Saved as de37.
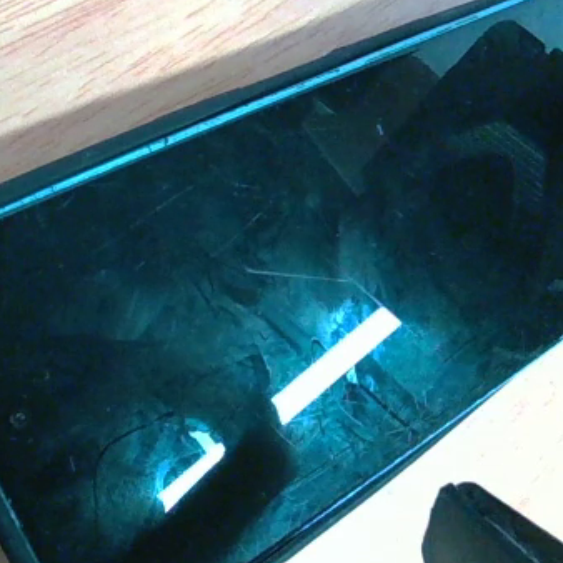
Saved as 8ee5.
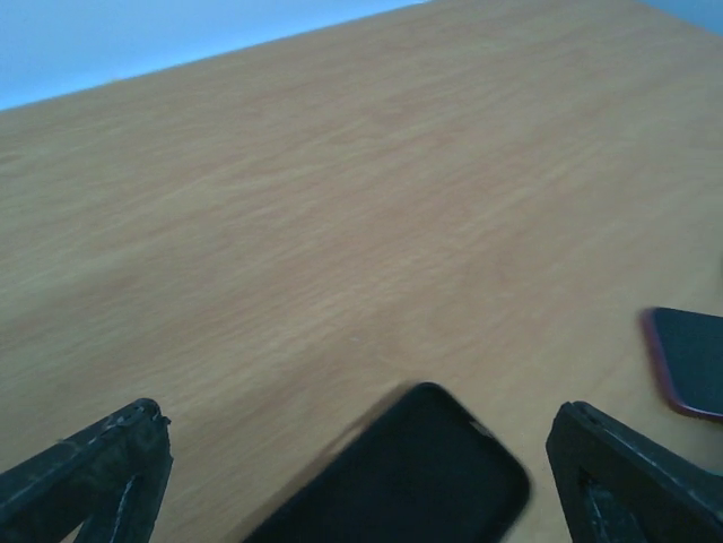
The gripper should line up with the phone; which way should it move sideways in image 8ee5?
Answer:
right
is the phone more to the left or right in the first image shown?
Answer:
left
